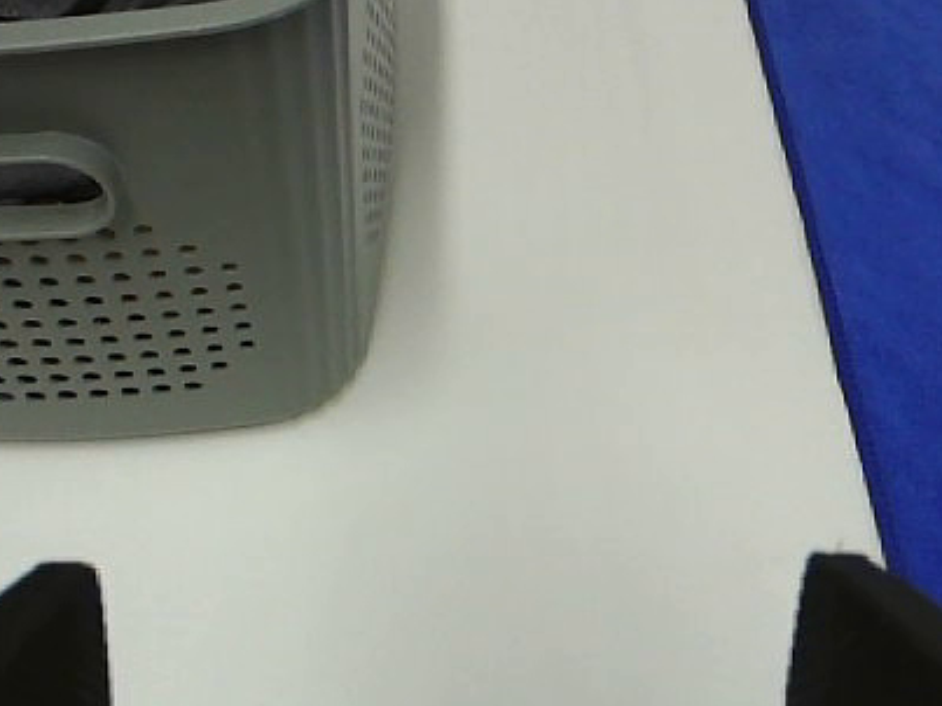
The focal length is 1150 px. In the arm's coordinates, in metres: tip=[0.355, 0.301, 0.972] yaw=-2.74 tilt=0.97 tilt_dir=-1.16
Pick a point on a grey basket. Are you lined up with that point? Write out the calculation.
Grey basket: at (57, 274)
Going straight down, the gripper lands: below the image
Offset right in the image: about -0.109 m
Offset up in the image: about 0.159 m
Image right, in the arm's axes = (cos(yaw), sin(yaw)) = (cos(-2.74), sin(-2.74)) = (-0.920, -0.391)
Image up, in the arm's axes = (-sin(yaw), cos(yaw)) = (0.391, -0.920)
Move = offset right * image right + offset up * image up = -0.109 * (-0.920, -0.391) + 0.159 * (0.391, -0.920) = (0.162, -0.104) m
Target = tip + move = (0.355, 0.301) + (0.162, -0.104) = (0.517, 0.197) m
Length of the move = sqrt(0.162^2 + (-0.104)^2) = 0.193 m
Lined up (within 0.02 m)? 0.193 >= 0.02, so no
